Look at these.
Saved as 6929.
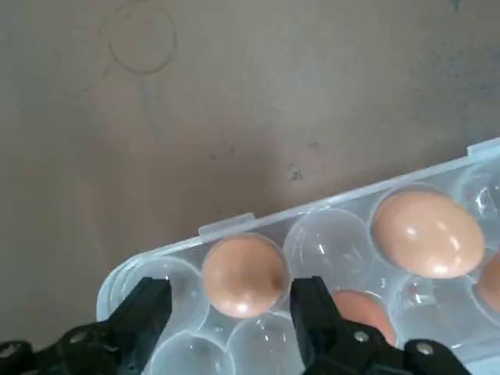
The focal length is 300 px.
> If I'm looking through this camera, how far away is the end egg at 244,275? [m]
The distance between the camera and the end egg at 244,275 comes out to 0.146 m.
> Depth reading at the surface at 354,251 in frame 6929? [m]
The camera is separated from the surface at 354,251 in frame 6929 by 0.170 m.
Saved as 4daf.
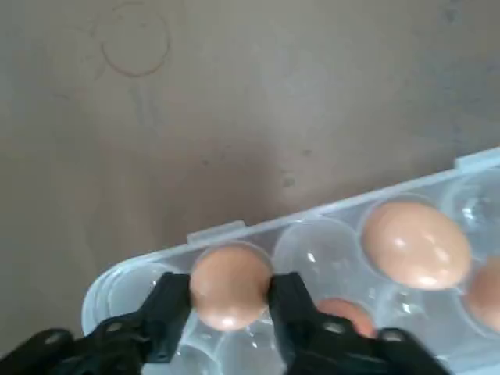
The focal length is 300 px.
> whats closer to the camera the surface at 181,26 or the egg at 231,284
For the surface at 181,26 versus the egg at 231,284, closer to the camera is the egg at 231,284.
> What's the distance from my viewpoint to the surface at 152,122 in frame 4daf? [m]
Measured from the camera, the surface at 152,122 in frame 4daf is 0.186 m away.
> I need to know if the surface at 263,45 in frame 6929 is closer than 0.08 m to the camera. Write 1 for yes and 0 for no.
0
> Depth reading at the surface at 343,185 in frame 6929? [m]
The surface at 343,185 in frame 6929 sits 0.188 m from the camera.
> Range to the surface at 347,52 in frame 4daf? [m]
The z-distance from the camera to the surface at 347,52 in frame 4daf is 0.180 m.
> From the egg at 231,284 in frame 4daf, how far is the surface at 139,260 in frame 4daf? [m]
The 3D distance between the egg at 231,284 in frame 4daf and the surface at 139,260 in frame 4daf comes to 0.064 m.
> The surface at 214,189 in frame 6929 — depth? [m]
The camera sees the surface at 214,189 in frame 6929 at a depth of 0.190 m.
